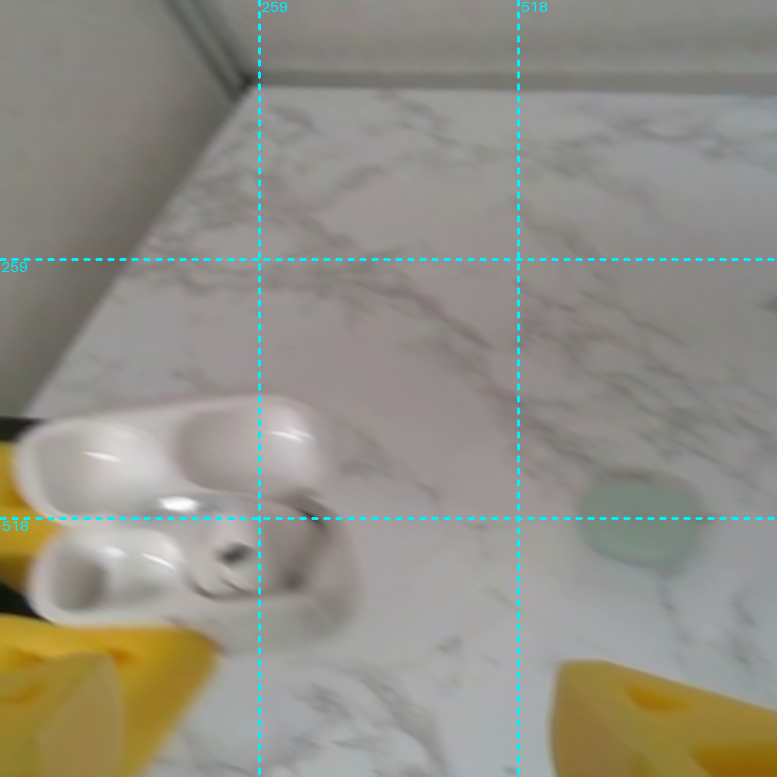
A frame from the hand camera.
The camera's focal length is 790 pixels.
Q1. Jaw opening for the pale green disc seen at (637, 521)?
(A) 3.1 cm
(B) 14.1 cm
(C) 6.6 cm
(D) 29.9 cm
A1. C

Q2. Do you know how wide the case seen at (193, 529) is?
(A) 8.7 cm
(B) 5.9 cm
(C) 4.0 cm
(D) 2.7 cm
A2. C

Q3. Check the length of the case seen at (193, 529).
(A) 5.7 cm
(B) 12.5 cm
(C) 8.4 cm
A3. A

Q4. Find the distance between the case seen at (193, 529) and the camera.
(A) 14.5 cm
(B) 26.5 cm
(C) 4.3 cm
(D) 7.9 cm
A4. A

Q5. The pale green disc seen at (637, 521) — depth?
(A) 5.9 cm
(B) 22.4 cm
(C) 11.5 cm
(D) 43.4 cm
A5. D

